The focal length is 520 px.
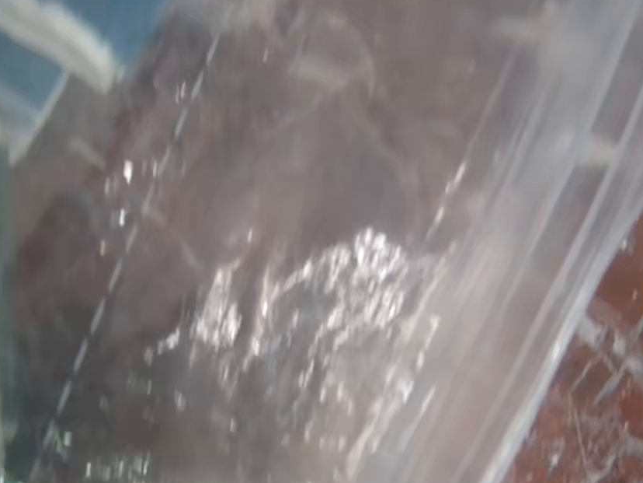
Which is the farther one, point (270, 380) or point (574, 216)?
point (574, 216)

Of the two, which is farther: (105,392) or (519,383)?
(519,383)

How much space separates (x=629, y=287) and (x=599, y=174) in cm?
3.5

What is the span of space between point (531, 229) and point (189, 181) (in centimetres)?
10.7

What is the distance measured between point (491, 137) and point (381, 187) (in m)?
0.037

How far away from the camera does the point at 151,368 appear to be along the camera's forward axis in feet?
0.475

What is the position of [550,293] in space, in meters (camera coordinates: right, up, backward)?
(0.070, -0.017, -0.181)

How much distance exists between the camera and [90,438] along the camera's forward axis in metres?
0.138

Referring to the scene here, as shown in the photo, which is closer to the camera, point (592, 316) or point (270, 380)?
point (270, 380)

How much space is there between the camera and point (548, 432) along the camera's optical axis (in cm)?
17.9

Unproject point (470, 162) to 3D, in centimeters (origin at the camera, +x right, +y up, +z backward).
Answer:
(4.3, 2.1, -17.6)

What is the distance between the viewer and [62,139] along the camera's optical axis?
140 mm

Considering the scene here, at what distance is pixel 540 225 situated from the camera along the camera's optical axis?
0.594 ft

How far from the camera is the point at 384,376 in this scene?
0.164 m

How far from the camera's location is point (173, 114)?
0.493 ft

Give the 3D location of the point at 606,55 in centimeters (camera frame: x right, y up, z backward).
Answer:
(8.5, 5.1, -18.9)

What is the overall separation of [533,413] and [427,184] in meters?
0.077

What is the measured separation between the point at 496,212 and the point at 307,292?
0.064 m

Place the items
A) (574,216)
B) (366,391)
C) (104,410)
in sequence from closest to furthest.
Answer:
1. (104,410)
2. (366,391)
3. (574,216)

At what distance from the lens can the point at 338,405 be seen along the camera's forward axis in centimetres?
16.0

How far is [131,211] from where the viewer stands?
0.145 meters

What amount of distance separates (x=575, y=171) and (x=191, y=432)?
0.142 meters

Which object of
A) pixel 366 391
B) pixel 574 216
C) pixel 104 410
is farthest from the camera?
pixel 574 216
